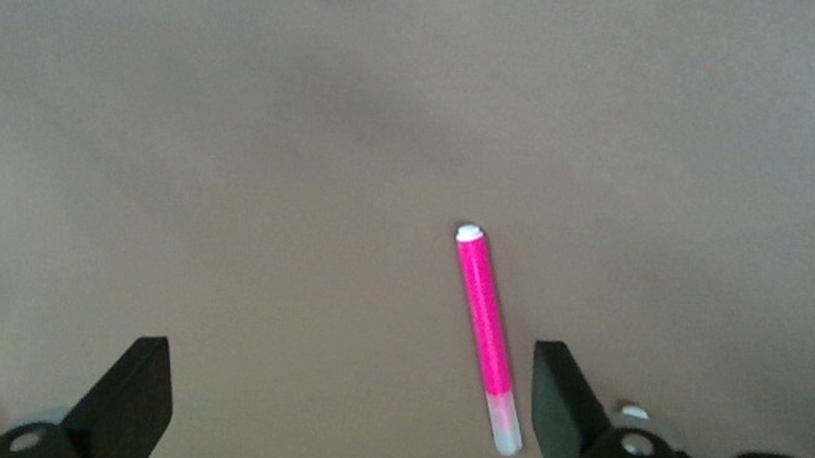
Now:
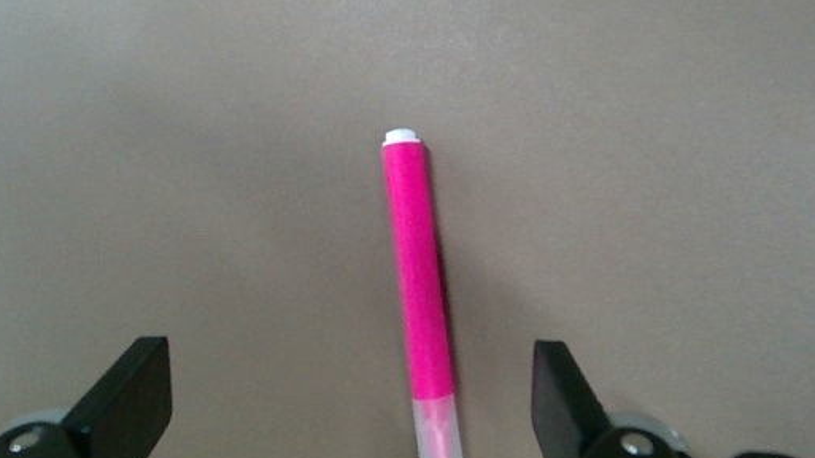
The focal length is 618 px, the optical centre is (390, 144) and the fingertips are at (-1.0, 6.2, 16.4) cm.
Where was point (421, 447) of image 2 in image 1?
[493, 419]
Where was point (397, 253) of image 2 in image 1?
[470, 308]
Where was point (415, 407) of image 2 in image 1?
[487, 397]
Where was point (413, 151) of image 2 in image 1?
[479, 243]
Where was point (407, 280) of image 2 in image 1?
[479, 326]
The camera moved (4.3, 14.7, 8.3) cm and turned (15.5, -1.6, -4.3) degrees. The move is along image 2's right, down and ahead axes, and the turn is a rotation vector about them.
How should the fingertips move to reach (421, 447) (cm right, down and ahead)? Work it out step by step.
Match in image 1: (493, 419)
Lens distortion: small
With the camera's turn undone = (493, 419) rotated by (-15.5, 1.6, 4.3) degrees = (500, 665)
Parallax in y = 665 - 447 = 218 px
Pixels from centre = 665 - 144 = 521 px
Depth = (focal length × move down - pixels from centre × move ahead) / parallax = (618 × 14.7 - 521 × 8.3) / 218 = (9084.6 - 4324.3) / 218 = 4760.3 / 218 = 21.8 cm
Right of the camera = (x - centre x) × depth / focal length = (421 - 390) × 21.8 / 618 = 1.1 cm
Down from the camera = (y - centre y) × depth / focal length = (447 - 144) × 21.8 / 618 = 10.7 cm
From the fingertips = (right, down, depth) - fingertips = (1.1, 10.7, 21.8) - (-1.0, 6.2, 16.4) = (2.1, 4.5, 5.4) cm
Between the fingers? no
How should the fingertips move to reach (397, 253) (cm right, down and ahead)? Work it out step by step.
Match in image 1: (470, 308)
Lens distortion: small
With the camera's turn undone = (470, 308) rotated by (-15.5, 1.6, 4.3) degrees = (478, 514)
Parallax in y = 514 - 253 = 261 px
Pixels from centre = 514 - 144 = 370 px
Depth = (focal length × move down - pixels from centre × move ahead) / parallax = (618 × 14.7 - 370 × 8.3) / 261 = (9084.6 - 3071) / 261 = 6013.6 / 261 = 23.0 cm
Right of the camera = (x - centre x) × depth / focal length = (397 - 390) × 23.0 / 618 = 0.3 cm
Down from the camera = (y - centre y) × depth / focal length = (253 - 144) × 23.0 / 618 = 4.1 cm
From the fingertips = (right, down, depth) - fingertips = (0.3, 4.1, 23.0) - (-1.0, 6.2, 16.4) = (1.3, -2.1, 6.6) cm
Between the fingers? no
